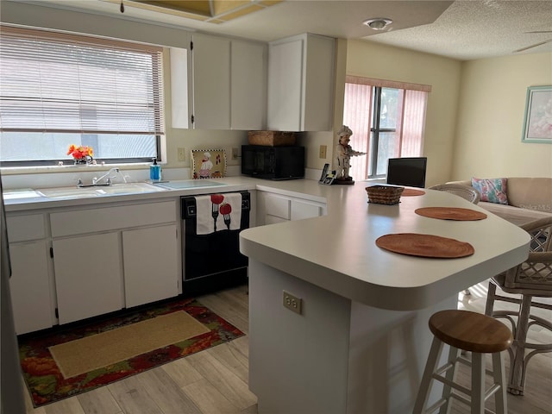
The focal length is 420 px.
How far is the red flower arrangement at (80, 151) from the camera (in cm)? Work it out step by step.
Edge pixels: (67, 151), (94, 154)
Actual size: about 20.5 cm
Size in the image = sqrt((94 - 67)^2 + (154 - 151)^2) = 27 px
Distance from the camera = focal length * actual size / size in the image = 420 * 20.5 / 27 = 318.9 cm
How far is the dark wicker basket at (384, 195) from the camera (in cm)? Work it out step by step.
Edge pixels: (365, 188), (403, 190)
Actual size: about 23.0 cm
Size in the image = sqrt((403 - 365)^2 + (190 - 188)^2) = 38 px
Distance from the camera = focal length * actual size / size in the image = 420 * 23.0 / 38 = 254.2 cm
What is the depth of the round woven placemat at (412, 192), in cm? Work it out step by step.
Edge pixels: (402, 192), (425, 192)
Actual size: about 16.2 cm
Size in the image = 425 - 402 = 23 px
Distance from the camera = focal length * actual size / size in the image = 420 * 16.2 / 23 = 295.8 cm
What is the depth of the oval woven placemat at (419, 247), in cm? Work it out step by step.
Edge pixels: (375, 241), (474, 251)
Actual size: about 38.5 cm
Size in the image = sqrt((474 - 375)^2 + (251 - 241)^2) = 100 px
Distance from the camera = focal length * actual size / size in the image = 420 * 38.5 / 100 = 161.7 cm
